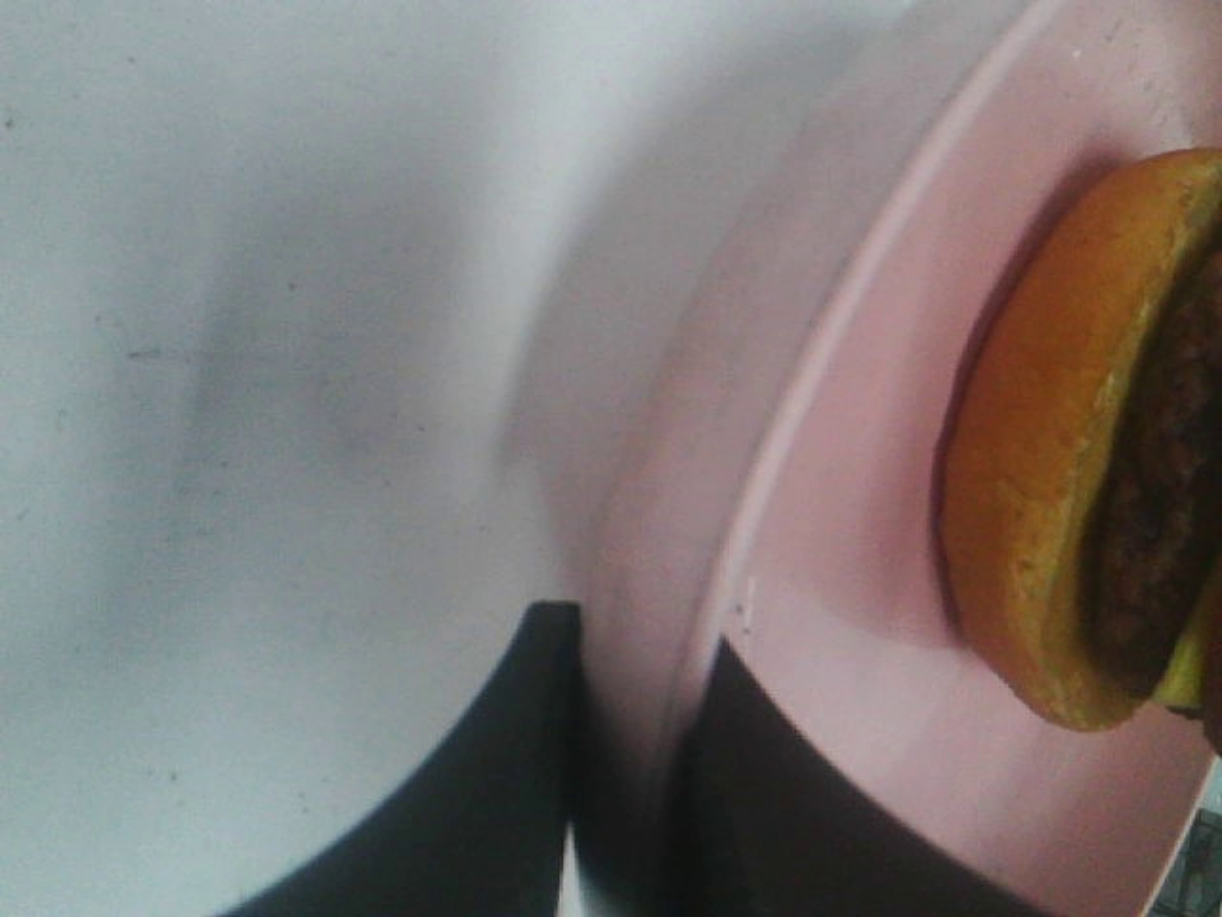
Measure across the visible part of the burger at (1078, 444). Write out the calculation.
Actual size ≈ 7.9 cm
Edge pixels: (1078, 197), (1078, 730)
Apparent size = 730 − 197 = 533 px
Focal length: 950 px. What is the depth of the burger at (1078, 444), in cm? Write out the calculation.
Distance = focal length × actual size / apparent size = 950 × 7.9 / 533 = 14.1 cm
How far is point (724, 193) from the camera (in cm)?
18.8
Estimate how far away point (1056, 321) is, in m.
0.14
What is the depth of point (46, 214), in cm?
12.0
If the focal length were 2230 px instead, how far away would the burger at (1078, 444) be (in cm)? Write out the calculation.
Distance = focal length × actual size / apparent size = 2230 × 7.9 / 533 = 33.1 cm
